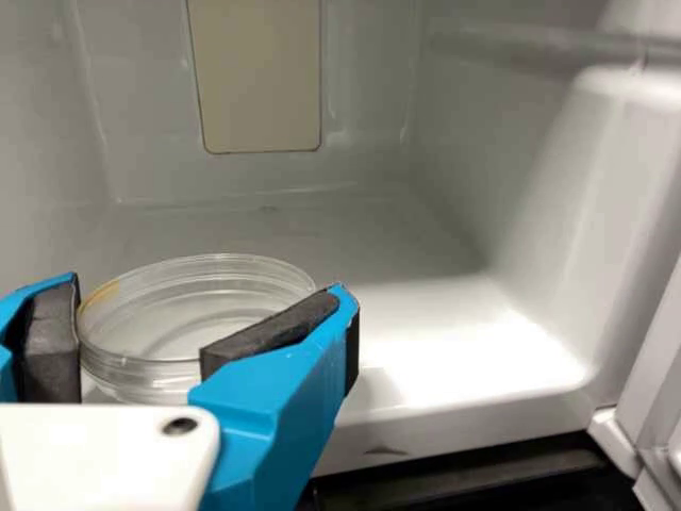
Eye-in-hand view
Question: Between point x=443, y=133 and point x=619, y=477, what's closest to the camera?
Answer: point x=619, y=477

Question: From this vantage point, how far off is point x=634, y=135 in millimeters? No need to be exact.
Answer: 216

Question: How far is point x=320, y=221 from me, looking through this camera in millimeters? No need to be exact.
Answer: 455

